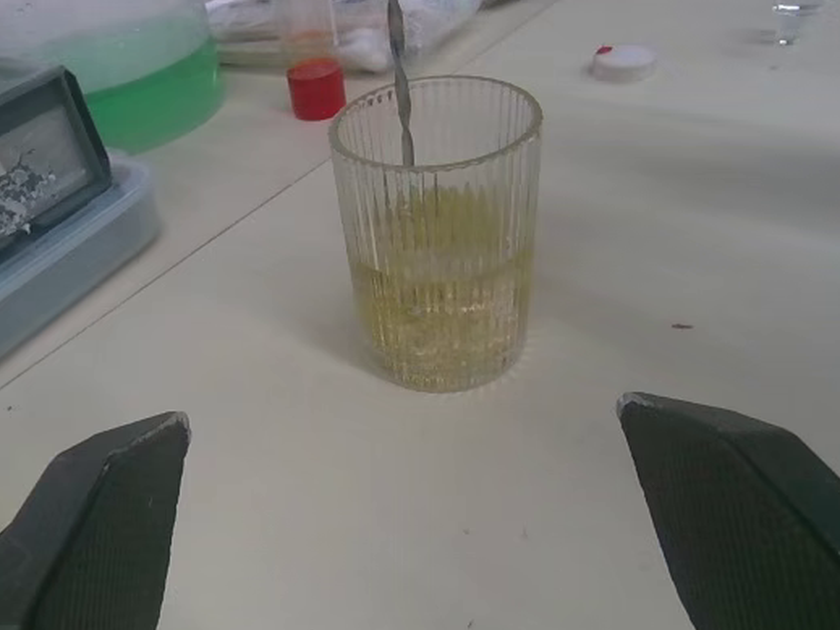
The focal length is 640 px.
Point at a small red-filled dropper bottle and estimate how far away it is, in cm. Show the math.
Position in the image: (308, 21)
Opposite edges: (284, 51), (335, 42)
Apparent size = sqrt((335 - 284)^2 + (51 - 42)^2) = 52 px
Physical size ≈ 3.3 cm
Depth = focal length * physical size / apparent size = 640 * 3.3 / 52 = 40.6 cm
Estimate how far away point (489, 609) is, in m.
0.181
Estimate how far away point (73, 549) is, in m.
0.062
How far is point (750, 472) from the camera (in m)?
0.070
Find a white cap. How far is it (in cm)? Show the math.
Position in the image: (617, 62)
Opposite edges: (593, 63), (654, 63)
Apparent size = 654 - 593 = 61 px
Physical size ≈ 3.7 cm
Depth = focal length * physical size / apparent size = 640 * 3.7 / 61 = 38.8 cm
